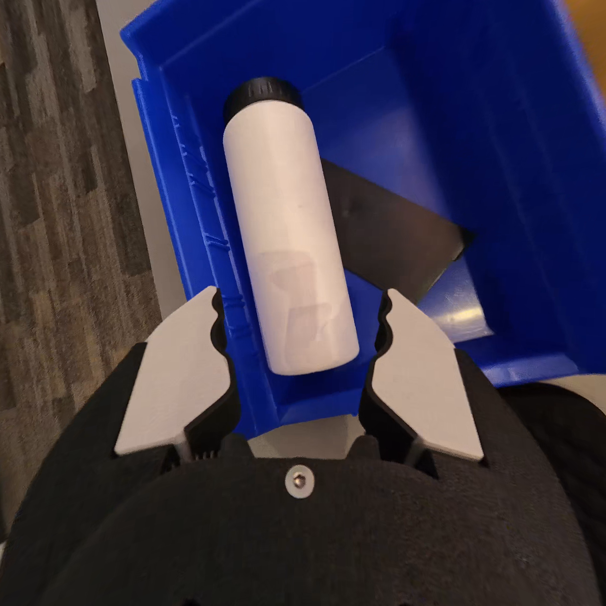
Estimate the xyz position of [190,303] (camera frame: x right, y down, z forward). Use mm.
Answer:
(-48, 0, 108)

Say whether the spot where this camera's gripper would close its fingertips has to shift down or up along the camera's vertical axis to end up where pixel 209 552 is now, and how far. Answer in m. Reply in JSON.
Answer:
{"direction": "down", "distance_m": 0.048}

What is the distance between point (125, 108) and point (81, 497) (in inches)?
15.97

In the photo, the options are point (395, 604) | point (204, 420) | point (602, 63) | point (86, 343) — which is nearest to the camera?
point (395, 604)

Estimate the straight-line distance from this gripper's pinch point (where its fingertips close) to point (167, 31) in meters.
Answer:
0.203

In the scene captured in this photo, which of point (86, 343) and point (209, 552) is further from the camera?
point (86, 343)

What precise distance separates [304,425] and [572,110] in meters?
0.270

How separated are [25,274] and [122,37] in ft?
6.511

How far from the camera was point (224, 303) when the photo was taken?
181 mm

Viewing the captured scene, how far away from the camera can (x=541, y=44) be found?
0.116 metres

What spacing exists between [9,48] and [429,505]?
2.762 metres

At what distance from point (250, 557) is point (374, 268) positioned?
8.21 inches

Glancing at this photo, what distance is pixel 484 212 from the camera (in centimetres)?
18.6

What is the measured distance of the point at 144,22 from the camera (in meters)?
0.167

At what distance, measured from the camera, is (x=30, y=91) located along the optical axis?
1.458 metres

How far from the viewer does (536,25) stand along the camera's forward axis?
0.116 meters

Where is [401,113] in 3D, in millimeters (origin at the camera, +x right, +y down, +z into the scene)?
(84, -162, 217)

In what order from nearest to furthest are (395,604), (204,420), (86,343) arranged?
(395,604) → (204,420) → (86,343)

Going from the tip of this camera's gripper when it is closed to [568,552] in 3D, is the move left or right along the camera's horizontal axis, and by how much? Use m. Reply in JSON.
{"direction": "right", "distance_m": 0.047}

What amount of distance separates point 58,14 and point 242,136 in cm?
229.5

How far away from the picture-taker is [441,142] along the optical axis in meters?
0.208

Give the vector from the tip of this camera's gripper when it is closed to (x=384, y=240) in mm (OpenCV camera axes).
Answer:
(72, -46, 76)

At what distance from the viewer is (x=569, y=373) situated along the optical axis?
0.488ft

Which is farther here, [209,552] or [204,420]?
[204,420]

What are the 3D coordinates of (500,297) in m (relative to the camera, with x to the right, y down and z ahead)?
(0.153, -0.005, 0.197)

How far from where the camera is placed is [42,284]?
1.436 metres
